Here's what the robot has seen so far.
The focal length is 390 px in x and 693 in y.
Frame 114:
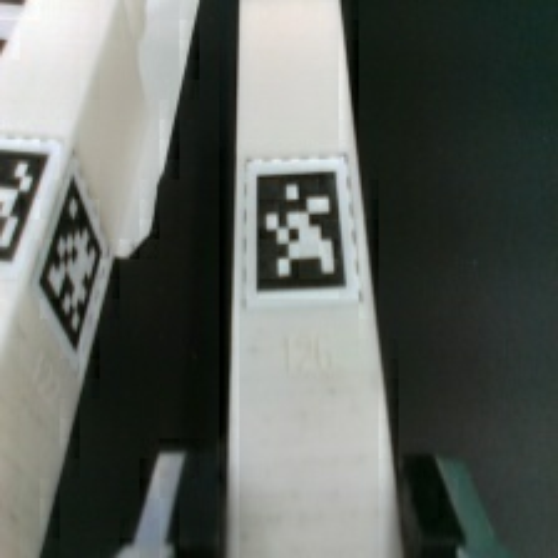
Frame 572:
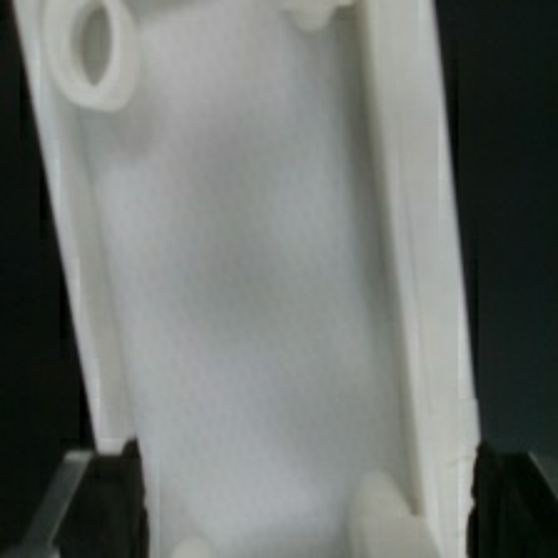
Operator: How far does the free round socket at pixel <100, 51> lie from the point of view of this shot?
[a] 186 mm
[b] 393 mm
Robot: a
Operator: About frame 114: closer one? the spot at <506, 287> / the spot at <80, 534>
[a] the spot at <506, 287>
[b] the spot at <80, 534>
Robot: b
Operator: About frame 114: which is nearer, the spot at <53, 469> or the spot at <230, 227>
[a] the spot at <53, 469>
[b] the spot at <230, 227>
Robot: a
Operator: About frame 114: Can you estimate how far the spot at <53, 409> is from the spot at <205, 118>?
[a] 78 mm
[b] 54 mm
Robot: a
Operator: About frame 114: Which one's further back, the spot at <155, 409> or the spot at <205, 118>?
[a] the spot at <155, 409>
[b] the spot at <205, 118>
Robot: b
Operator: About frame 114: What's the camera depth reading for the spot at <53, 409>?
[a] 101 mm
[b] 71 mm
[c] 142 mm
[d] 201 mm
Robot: a
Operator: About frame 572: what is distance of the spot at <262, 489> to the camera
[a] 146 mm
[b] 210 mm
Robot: b
